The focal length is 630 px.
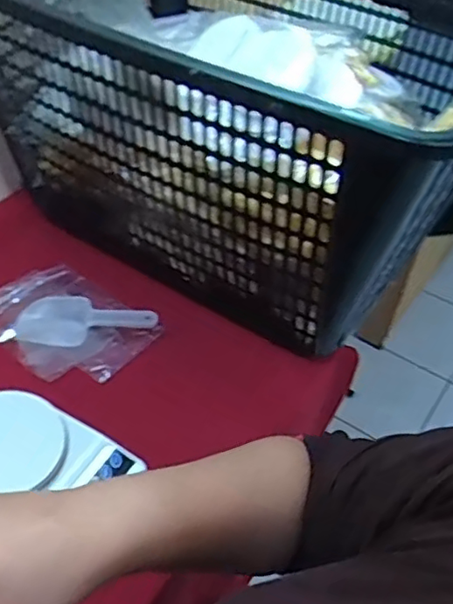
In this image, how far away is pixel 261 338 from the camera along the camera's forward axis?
27.66 inches

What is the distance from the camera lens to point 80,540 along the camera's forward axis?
0.28m

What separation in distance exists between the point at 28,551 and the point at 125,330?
17.23 inches

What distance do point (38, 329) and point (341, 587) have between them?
0.51 meters

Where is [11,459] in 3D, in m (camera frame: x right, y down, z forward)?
(-0.196, 0.144, 0.553)

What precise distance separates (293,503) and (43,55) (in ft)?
1.44

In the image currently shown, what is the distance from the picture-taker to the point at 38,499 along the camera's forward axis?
30.1 centimetres

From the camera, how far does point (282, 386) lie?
2.243 feet

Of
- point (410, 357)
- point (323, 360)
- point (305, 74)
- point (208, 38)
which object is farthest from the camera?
point (410, 357)

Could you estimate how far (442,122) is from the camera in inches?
24.55

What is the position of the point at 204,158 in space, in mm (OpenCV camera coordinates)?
(-20, -119, 537)

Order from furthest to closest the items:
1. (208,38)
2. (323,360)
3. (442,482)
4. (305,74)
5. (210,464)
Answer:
(323,360), (208,38), (305,74), (210,464), (442,482)

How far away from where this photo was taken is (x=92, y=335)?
70.0 centimetres

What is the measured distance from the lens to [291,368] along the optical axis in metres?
0.69

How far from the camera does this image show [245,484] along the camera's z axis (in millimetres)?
387

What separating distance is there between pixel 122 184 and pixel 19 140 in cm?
16.2

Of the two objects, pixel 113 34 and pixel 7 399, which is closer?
pixel 113 34

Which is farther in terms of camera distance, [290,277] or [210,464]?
[290,277]

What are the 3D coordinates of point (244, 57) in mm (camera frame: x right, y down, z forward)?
(15, -225, 600)

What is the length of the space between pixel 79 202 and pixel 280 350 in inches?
11.29

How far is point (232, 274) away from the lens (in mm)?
636

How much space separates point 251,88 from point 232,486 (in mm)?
271

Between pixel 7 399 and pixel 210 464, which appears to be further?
pixel 7 399
